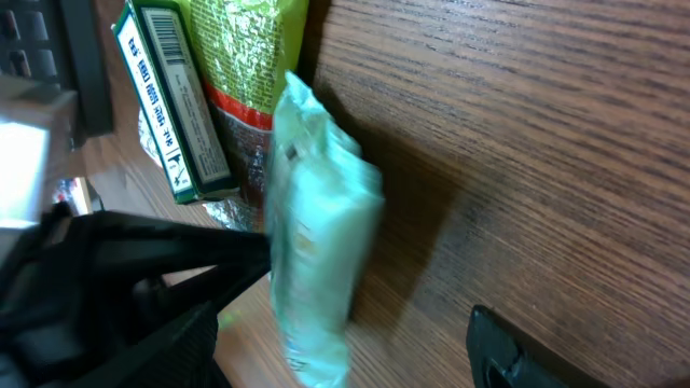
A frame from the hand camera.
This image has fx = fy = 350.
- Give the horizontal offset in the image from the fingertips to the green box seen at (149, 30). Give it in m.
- 0.088 m to the left, more or less.
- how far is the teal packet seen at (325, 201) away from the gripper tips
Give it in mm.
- Distance is 40 mm.
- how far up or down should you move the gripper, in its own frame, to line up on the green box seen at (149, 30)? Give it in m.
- The gripper's vertical error to the green box seen at (149, 30), expressed in its own frame, is 0.073 m up.
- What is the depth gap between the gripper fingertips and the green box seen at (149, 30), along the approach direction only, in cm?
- The green box seen at (149, 30) is 10.1 cm ahead.
